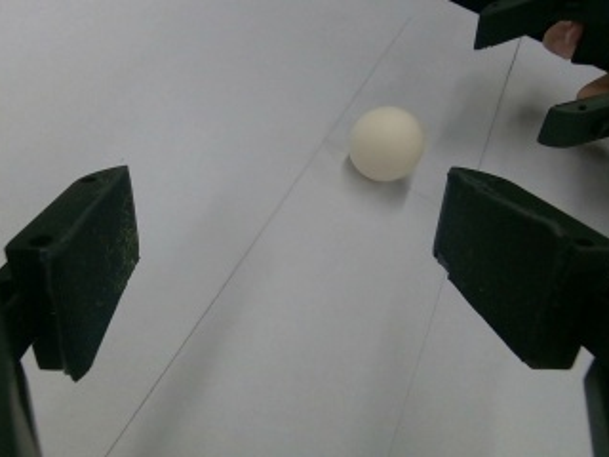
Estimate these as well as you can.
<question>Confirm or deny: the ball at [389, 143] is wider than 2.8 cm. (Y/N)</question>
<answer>Y.</answer>
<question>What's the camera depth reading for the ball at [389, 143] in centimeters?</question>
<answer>21.1 cm.</answer>
